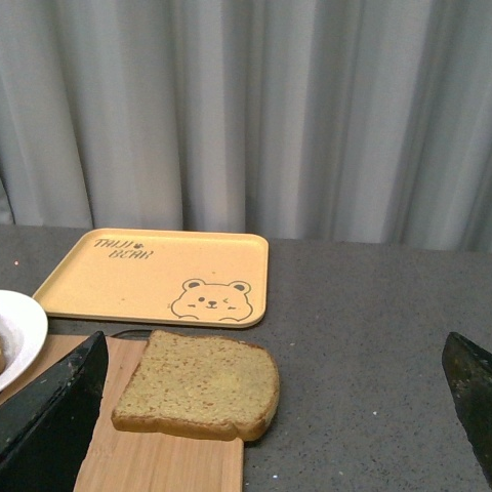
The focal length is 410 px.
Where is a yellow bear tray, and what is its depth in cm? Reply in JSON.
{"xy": [172, 277], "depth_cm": 60.7}
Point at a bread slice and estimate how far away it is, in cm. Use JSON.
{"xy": [206, 386], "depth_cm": 38.8}
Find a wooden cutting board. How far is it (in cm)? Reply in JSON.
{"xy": [137, 461], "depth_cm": 34.1}
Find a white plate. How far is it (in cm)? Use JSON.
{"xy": [19, 320], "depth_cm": 48.1}
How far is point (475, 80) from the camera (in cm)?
57.2
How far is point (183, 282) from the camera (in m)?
0.593
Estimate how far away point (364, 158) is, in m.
0.644
